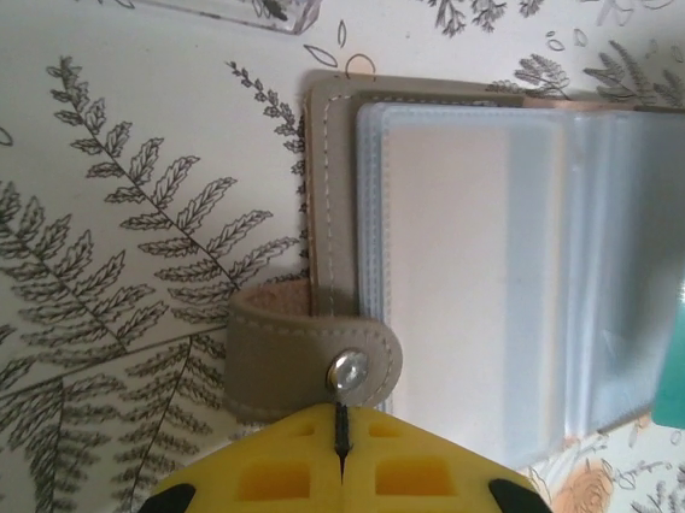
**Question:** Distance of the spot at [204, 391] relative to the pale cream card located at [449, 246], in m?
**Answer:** about 0.061 metres

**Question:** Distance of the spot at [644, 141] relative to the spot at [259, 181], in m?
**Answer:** about 0.113 metres

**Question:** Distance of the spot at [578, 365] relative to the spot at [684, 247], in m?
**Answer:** about 0.062 metres

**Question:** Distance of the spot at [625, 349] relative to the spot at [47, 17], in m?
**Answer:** about 0.167 metres

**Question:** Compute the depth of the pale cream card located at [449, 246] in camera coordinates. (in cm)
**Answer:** about 10.6 centimetres

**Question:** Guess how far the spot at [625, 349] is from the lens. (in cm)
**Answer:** about 14.6 centimetres

